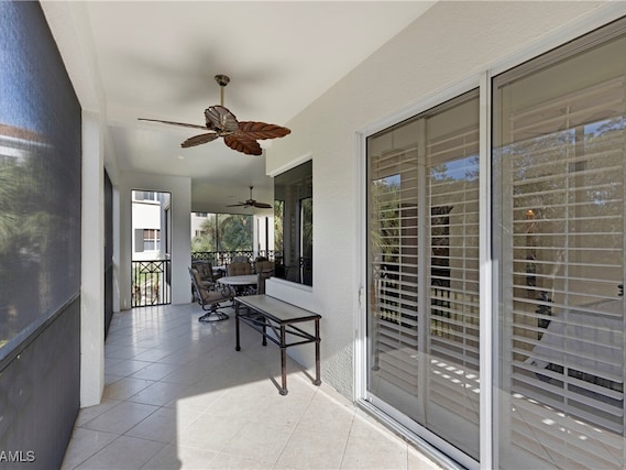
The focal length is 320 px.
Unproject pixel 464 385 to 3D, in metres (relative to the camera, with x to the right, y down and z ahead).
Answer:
(0.86, 0.85, 1.81)

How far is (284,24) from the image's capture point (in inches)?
80.9

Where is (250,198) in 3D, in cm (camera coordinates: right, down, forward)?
(-180, -104, 917)

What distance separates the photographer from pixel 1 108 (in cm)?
109

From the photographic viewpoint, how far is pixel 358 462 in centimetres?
191

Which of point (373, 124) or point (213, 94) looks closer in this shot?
point (373, 124)

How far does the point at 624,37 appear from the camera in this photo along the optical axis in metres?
1.22

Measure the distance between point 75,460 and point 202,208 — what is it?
30.0 ft

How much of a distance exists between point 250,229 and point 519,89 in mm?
12301

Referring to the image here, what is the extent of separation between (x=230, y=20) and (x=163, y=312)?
5.44 m

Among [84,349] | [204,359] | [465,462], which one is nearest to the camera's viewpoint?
[465,462]

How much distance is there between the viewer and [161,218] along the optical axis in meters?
8.14

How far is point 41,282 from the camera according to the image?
1503 millimetres

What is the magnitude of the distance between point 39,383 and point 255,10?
88.8 inches

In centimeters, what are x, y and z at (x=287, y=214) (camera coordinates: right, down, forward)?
(-32, -26, 397)

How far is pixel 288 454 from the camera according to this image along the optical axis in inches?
78.7

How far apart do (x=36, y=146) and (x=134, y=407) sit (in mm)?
2094

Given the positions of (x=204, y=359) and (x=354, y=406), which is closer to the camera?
(x=354, y=406)

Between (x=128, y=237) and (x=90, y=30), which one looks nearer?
(x=90, y=30)

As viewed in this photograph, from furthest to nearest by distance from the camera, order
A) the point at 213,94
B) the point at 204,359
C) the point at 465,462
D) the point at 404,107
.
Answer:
1. the point at 204,359
2. the point at 213,94
3. the point at 404,107
4. the point at 465,462

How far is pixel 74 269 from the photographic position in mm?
2293

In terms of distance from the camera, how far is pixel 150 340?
432 cm

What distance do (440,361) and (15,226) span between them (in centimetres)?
220
